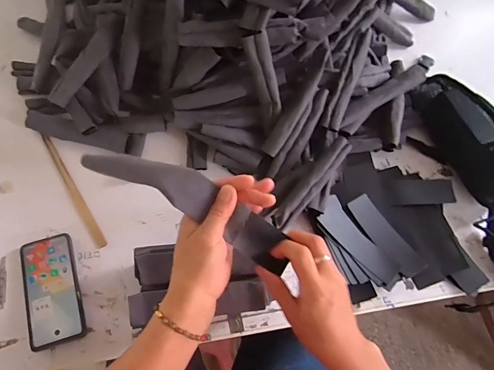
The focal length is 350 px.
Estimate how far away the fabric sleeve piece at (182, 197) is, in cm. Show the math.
Opposite edges: (84, 155), (285, 268)
Actual span across the view ≈ 24.9 cm
Span in pixels = √((285 - 84)² + (268 - 155)²) = 231 px
Depth = focal length · actual span / span in pixels = 350 · 24.9 / 231 = 37.7 cm
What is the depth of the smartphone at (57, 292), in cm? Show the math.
Opposite edges: (42, 238), (60, 344)
Actual span across the view ≈ 16.3 cm
Span in pixels = √((60 - 42)² + (344 - 238)²) = 108 px
Depth = focal length · actual span / span in pixels = 350 · 16.3 / 108 = 52.8 cm
